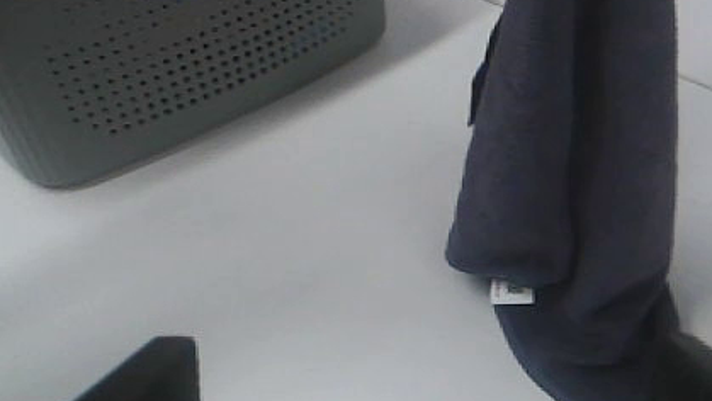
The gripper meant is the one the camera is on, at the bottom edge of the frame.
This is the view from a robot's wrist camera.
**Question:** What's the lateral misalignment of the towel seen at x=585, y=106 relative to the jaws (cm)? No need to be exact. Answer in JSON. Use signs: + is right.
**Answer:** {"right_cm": 8}

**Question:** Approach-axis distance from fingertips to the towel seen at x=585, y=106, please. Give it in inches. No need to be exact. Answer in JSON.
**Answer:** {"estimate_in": 10}

